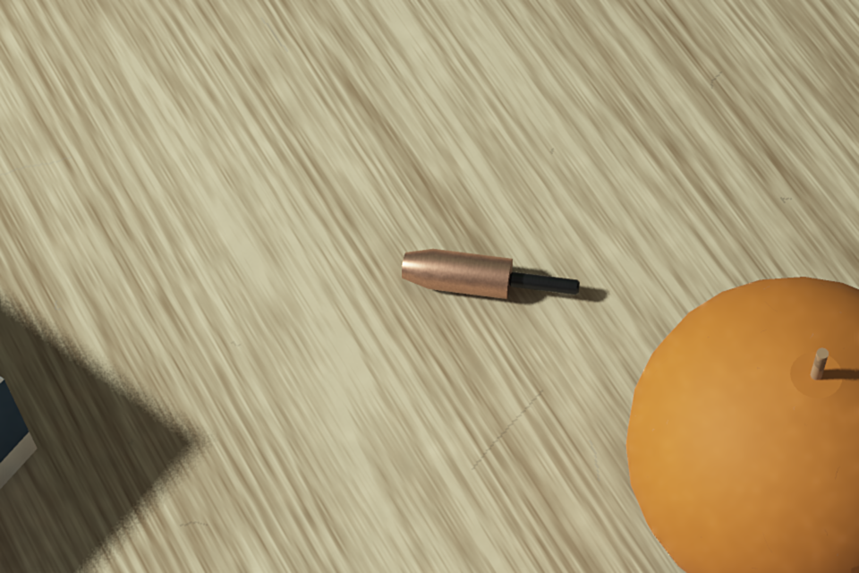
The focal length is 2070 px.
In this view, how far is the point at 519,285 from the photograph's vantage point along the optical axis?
1.738 feet

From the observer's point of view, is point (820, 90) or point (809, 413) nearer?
point (809, 413)

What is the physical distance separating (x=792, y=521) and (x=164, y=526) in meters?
0.158

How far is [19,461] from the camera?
0.513 meters

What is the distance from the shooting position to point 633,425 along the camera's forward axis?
0.468 meters

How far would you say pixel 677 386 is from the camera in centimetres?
45.4

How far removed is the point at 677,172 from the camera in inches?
21.73

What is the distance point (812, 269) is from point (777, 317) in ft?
0.288

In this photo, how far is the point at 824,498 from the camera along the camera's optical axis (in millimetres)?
436

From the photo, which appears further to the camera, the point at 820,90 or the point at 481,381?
the point at 820,90

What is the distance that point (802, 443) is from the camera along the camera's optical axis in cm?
43.7

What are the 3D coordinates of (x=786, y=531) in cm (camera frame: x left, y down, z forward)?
(-7.6, 5.2, 43.9)

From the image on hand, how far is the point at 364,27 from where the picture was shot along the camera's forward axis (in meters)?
0.578

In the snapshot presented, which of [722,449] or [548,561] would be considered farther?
[548,561]

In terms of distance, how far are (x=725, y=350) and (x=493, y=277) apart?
3.60 inches

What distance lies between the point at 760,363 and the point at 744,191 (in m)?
0.112

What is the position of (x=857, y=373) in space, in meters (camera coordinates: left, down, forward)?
(-0.092, 0.019, 0.443)
